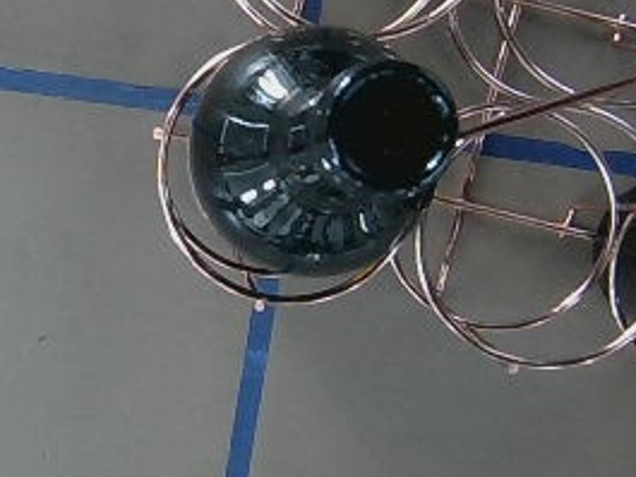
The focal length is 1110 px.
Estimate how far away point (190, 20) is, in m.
0.465
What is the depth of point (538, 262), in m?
0.471
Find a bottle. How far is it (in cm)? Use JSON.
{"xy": [322, 133], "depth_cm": 21.7}
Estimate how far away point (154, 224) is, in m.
0.474
